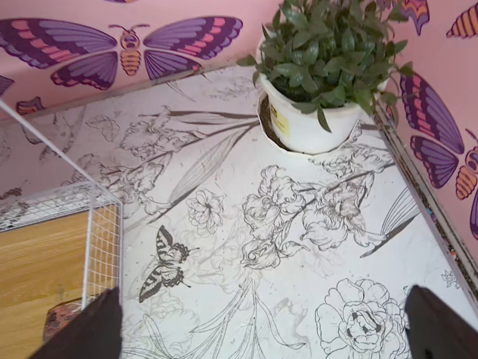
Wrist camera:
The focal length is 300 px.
Which side edge of the image, right or left, would the potted plant near (325, 65) reach if pushed sideways along the longest route out?
=> left
As the wrist camera sees it, which direction, left or right, brings the gripper toward contact with the potted plant near (325, 65)?
=> right
